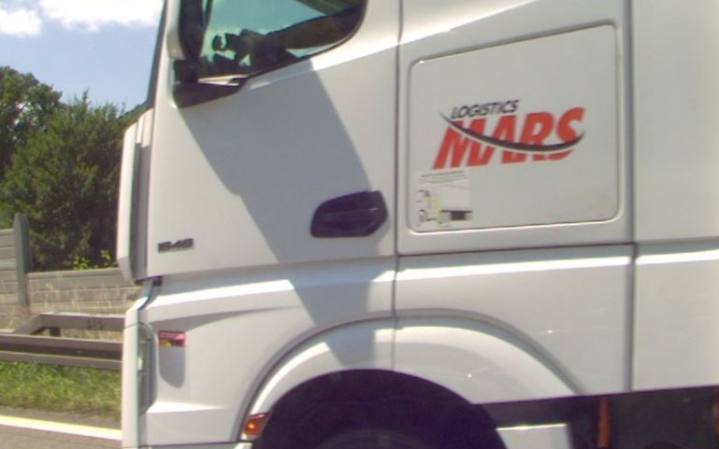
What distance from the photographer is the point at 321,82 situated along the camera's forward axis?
338cm

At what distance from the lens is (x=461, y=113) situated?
3.10m

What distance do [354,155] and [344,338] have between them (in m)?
0.63

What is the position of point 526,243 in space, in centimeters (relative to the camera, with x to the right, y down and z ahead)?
(54, 6, 302)

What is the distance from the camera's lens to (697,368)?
108 inches

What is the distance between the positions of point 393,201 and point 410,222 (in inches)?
3.6

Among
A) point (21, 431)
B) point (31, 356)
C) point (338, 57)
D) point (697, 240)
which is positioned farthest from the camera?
point (31, 356)

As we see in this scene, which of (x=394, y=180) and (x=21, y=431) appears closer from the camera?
(x=394, y=180)

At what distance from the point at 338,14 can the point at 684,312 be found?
1.56m

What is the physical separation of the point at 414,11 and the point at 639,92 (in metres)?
0.95

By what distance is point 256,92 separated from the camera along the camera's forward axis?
3523 millimetres

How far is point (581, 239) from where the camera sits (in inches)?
116

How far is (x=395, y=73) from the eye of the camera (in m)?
3.25

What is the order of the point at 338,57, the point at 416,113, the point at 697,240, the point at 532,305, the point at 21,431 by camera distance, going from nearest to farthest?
the point at 697,240 → the point at 532,305 → the point at 416,113 → the point at 338,57 → the point at 21,431

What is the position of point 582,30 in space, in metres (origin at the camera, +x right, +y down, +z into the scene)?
(0.70, -0.59, 2.98)

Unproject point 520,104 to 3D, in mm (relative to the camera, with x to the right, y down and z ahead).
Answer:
(521, -376, 3058)

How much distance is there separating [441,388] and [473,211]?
2.80ft

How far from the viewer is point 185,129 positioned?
371 centimetres

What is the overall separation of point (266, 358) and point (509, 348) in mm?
937

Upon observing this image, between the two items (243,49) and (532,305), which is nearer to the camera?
(532,305)

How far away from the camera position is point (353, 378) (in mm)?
3220

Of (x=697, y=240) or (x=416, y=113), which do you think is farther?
(x=416, y=113)

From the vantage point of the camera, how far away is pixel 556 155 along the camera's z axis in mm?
3000
